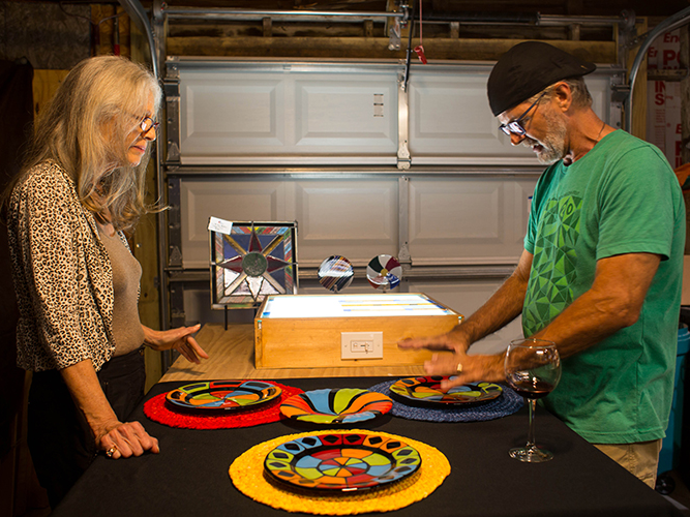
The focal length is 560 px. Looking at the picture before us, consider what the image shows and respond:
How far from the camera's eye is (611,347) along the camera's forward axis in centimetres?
128

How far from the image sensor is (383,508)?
0.81 m

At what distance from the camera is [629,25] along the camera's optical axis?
344cm

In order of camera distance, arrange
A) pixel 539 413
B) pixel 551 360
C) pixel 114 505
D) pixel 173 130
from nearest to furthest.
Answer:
1. pixel 114 505
2. pixel 551 360
3. pixel 539 413
4. pixel 173 130

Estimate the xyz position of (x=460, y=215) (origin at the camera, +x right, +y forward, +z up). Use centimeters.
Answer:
(72, 345, 27)

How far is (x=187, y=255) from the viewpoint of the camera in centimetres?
335

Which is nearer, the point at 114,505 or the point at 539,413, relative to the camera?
the point at 114,505

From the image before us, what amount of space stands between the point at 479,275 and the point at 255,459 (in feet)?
8.76

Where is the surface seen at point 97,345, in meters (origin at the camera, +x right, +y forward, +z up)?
(-0.58, 1.31, -0.21)

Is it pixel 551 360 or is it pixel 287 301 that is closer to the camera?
pixel 551 360

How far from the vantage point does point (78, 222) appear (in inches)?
49.0

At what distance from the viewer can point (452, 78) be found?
3382mm

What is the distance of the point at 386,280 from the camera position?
2435 mm

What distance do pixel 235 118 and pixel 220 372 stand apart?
202 cm

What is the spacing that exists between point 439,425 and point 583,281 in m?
0.51

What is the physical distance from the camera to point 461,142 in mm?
3415

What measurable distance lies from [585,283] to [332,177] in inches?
86.8

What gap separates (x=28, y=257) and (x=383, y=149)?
246 centimetres

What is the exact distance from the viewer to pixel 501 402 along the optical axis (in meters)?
1.29

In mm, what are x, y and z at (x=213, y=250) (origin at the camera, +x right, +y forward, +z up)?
(-551, 2337, 33)

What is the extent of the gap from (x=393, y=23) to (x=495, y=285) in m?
1.70

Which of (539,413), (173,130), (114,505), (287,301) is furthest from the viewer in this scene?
(173,130)

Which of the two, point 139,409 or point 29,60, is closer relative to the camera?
point 139,409
